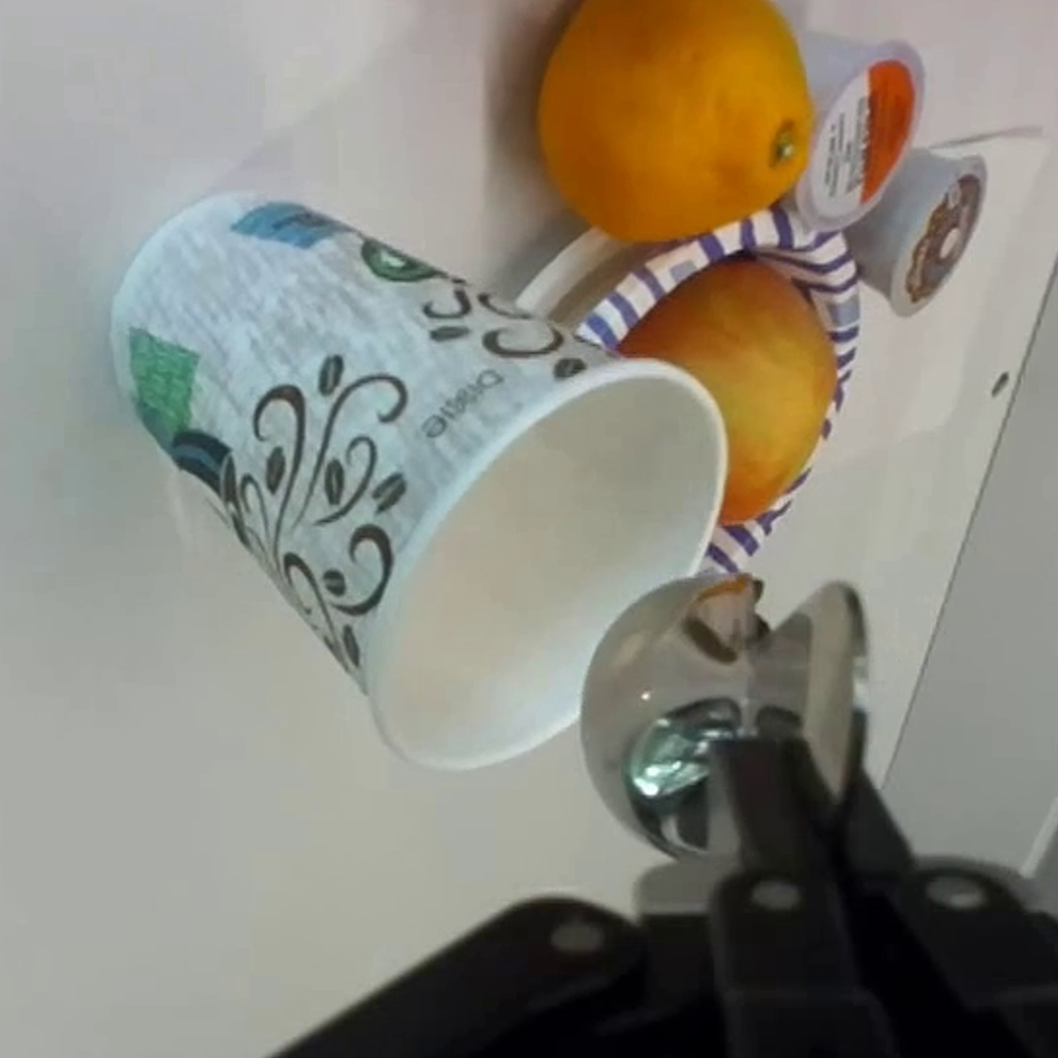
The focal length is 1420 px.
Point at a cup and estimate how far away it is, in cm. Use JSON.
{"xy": [455, 469], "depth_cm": 22.6}
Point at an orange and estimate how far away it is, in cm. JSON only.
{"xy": [677, 91], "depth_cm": 31.1}
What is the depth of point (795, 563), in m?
0.58
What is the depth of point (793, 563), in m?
0.58
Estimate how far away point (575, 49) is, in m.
0.32
